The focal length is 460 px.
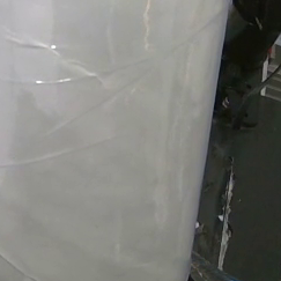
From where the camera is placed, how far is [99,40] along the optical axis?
75 mm

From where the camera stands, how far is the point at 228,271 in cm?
38.8

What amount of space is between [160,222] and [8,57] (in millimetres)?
42

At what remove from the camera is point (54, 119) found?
7.6cm

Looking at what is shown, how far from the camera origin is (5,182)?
80 millimetres

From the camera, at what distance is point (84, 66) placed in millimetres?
75

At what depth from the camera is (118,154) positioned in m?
0.08

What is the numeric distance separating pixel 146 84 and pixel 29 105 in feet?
0.07

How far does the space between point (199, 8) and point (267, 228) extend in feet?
1.22

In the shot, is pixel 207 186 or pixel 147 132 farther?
pixel 207 186

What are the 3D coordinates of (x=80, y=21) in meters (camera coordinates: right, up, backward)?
(-0.010, 0.019, -0.073)

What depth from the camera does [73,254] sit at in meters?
0.08

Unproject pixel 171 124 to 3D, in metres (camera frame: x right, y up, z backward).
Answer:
(0.005, 0.003, -0.085)

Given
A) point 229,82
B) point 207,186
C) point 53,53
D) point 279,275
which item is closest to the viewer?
point 53,53

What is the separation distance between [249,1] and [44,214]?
15.94 inches

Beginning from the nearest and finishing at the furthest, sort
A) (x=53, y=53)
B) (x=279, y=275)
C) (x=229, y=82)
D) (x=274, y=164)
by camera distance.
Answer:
1. (x=53, y=53)
2. (x=279, y=275)
3. (x=274, y=164)
4. (x=229, y=82)

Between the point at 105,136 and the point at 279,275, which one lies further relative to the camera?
the point at 279,275

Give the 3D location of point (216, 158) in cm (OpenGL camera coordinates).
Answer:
(7.2, -1.9, -45.5)

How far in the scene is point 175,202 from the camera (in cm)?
9.2

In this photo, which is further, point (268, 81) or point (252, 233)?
point (268, 81)

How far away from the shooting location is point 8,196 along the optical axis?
0.264 ft

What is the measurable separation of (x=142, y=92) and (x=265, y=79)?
483 millimetres
